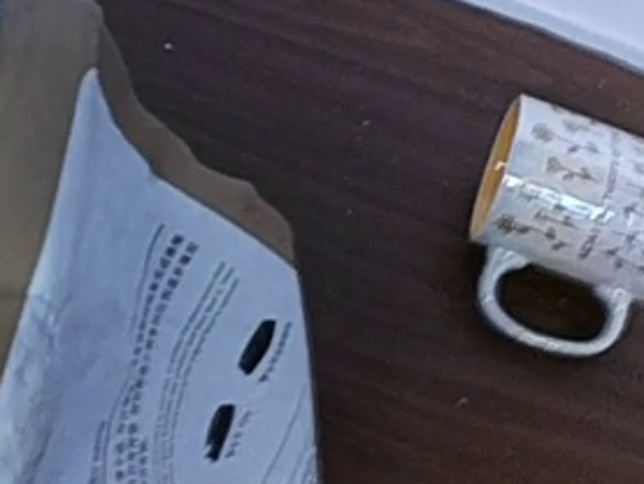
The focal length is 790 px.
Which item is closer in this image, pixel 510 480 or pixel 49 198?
pixel 49 198

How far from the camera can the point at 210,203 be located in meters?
0.21

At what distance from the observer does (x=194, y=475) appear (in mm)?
213

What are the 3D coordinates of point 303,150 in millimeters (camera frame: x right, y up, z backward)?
(-11, 57, -488)

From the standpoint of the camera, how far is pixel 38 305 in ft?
0.45

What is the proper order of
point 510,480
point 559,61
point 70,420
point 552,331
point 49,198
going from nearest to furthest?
point 49,198 → point 70,420 → point 510,480 → point 552,331 → point 559,61

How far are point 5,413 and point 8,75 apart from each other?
6.3 centimetres

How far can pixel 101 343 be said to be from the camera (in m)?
0.18

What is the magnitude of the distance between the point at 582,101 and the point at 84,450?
1.515 feet

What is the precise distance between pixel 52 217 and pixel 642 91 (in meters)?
0.51

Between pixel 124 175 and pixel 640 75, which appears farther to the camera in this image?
pixel 640 75

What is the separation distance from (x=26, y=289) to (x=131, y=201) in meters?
0.05

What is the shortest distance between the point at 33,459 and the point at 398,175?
0.37m

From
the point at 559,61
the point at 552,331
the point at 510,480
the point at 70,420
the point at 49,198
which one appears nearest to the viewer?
the point at 49,198

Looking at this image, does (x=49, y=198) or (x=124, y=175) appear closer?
(x=49, y=198)

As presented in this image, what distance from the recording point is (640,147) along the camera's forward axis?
41.1 centimetres

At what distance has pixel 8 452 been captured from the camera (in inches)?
5.00

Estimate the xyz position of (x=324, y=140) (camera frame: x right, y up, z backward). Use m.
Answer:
(0.002, 0.063, -0.493)

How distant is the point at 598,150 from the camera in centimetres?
40.2

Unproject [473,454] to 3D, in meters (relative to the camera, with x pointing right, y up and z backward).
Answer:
(0.083, -0.112, -0.407)

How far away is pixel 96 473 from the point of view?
0.17m

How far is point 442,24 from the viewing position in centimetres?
55.7

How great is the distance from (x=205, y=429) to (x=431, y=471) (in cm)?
21.2
